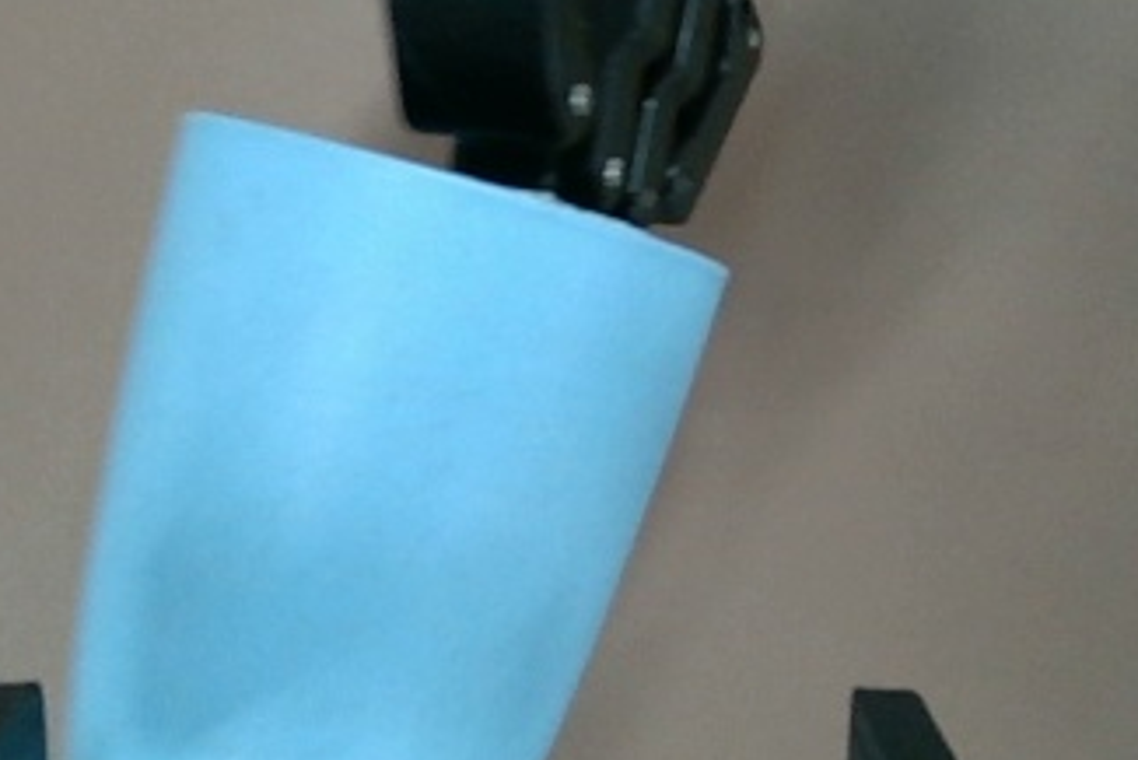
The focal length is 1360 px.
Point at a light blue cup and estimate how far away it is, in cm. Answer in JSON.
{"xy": [407, 380], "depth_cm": 20.2}
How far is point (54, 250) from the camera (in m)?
0.506
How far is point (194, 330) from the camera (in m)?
0.213
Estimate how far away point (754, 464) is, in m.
0.492
